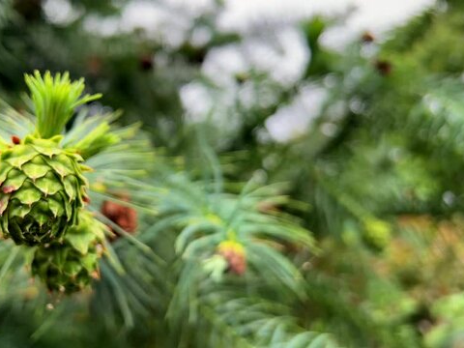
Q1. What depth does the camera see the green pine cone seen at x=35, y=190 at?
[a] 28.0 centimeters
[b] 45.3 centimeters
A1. [a] 28.0 centimeters

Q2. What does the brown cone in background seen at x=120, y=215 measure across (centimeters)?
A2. 1.4 centimeters

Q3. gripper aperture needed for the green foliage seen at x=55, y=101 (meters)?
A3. 0.020 meters

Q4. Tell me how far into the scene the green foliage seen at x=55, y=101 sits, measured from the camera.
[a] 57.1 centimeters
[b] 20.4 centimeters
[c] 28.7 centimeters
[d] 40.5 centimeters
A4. [c] 28.7 centimeters

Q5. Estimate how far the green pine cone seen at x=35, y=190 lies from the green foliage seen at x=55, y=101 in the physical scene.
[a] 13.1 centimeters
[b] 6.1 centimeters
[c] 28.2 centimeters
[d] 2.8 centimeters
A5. [d] 2.8 centimeters

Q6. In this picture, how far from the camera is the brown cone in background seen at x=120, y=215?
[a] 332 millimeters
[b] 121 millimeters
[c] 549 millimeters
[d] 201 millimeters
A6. [a] 332 millimeters

